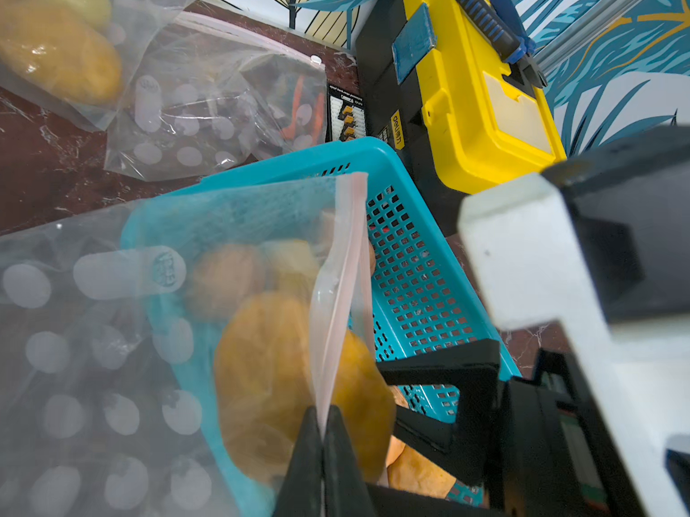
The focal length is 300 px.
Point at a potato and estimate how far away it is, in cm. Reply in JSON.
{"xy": [45, 42], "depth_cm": 24.2}
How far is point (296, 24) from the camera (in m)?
0.497
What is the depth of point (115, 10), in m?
0.300
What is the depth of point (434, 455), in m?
0.154
